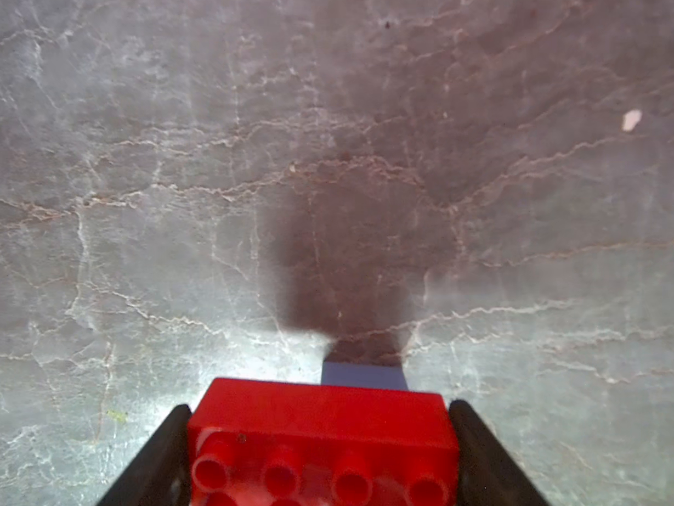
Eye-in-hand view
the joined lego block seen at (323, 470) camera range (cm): 8.3
